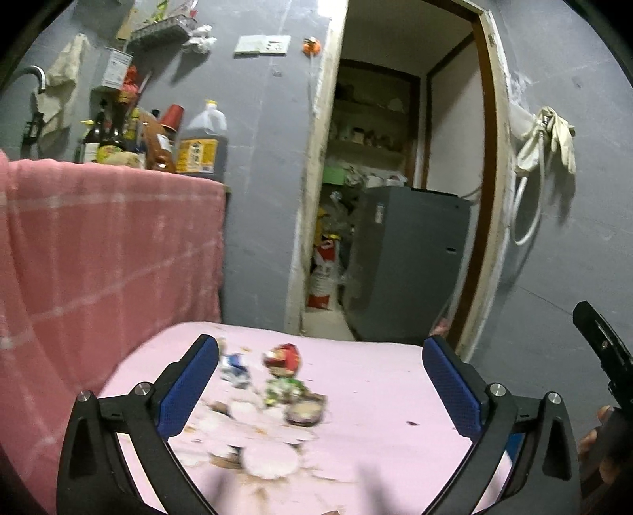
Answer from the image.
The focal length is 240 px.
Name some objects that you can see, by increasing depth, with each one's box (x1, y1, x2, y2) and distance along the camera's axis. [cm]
- red snack wrapper: [263, 343, 301, 378]; 29.7 cm
- plastic jug: [176, 100, 228, 182]; 52.6 cm
- red plastic cup: [159, 104, 184, 132]; 52.8 cm
- gray refrigerator: [343, 187, 471, 345]; 109.1 cm
- red and white sack: [307, 239, 339, 310]; 165.3 cm

